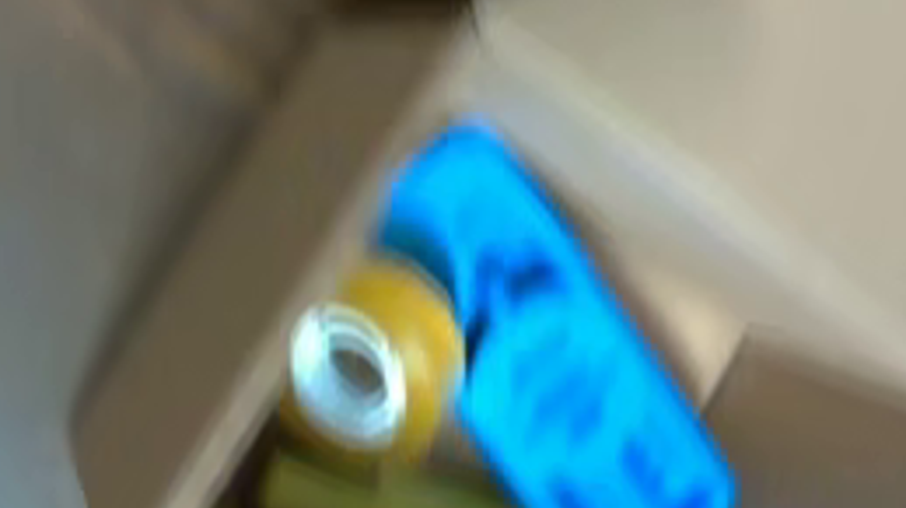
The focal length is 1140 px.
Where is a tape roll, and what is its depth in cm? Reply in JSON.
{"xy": [379, 334], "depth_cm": 29.5}
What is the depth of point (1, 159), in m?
0.294
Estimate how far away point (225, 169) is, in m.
0.318
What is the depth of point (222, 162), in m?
0.317
